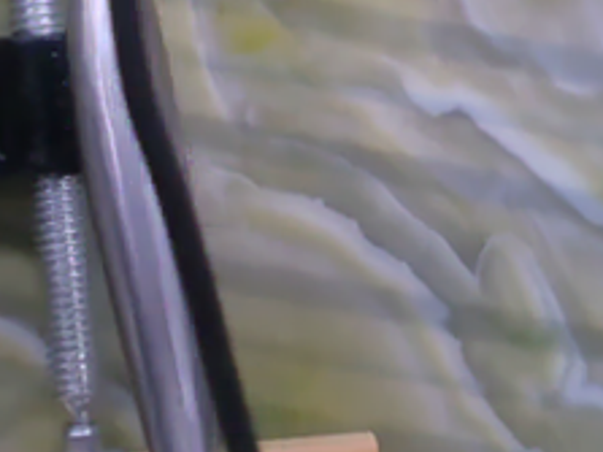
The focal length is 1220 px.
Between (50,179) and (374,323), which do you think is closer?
(50,179)

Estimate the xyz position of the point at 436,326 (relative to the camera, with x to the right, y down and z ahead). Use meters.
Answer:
(0.040, 0.029, 0.360)

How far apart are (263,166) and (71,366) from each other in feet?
0.257

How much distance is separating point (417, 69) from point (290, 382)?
99 mm

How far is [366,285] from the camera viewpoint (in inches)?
14.09

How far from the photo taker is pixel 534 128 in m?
0.357

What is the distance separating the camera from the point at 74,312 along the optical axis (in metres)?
0.338

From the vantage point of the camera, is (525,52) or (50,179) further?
(525,52)

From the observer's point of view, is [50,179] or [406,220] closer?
[50,179]

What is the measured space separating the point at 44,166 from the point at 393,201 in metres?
0.101

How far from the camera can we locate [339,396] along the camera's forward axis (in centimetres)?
36.0

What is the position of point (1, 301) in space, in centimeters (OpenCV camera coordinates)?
(-8.6, 2.2, 35.1)

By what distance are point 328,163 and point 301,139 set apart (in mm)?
11

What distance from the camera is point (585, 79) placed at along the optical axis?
1.170 ft

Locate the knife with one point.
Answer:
[125, 223]

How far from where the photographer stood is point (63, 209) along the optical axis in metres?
0.334

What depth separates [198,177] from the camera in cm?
35.2

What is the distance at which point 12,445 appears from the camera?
1.165ft
